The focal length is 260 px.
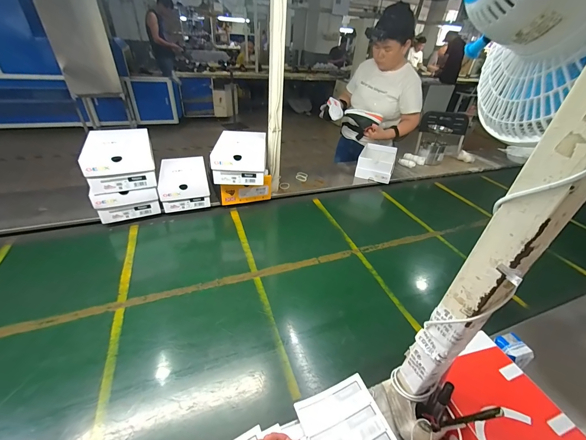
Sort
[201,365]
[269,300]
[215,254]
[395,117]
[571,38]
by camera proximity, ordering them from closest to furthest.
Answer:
1. [571,38]
2. [201,365]
3. [269,300]
4. [215,254]
5. [395,117]

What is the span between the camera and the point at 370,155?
1441 millimetres

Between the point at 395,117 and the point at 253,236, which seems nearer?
the point at 253,236

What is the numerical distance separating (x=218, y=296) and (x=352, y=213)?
942 millimetres

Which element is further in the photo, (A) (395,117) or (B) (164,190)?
(A) (395,117)

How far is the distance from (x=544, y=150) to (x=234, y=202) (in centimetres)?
91.0

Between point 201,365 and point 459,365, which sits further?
point 201,365

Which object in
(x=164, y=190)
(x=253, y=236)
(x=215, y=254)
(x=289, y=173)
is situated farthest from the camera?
(x=289, y=173)

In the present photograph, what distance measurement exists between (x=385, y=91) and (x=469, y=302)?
1.346 meters

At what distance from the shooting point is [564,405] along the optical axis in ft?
1.712

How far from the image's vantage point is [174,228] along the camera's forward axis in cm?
97.9

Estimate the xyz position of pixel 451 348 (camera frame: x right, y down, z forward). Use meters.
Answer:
(0.213, 0.173, 0.347)

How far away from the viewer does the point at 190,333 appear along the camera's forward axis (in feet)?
1.991

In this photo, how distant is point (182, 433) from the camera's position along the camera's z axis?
1.481 ft

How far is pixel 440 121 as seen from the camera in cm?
204.7

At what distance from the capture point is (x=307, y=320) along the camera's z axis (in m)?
0.661

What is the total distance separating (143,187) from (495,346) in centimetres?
102.0

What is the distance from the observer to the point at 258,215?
42.55 inches

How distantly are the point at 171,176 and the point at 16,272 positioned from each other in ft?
1.679

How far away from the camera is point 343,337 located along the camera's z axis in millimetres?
626

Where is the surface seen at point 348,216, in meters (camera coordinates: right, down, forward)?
(0.311, -0.020, 1.445)

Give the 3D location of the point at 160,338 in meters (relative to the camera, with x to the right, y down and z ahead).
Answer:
(-0.306, 0.272, 0.595)

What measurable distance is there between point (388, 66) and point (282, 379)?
1461mm
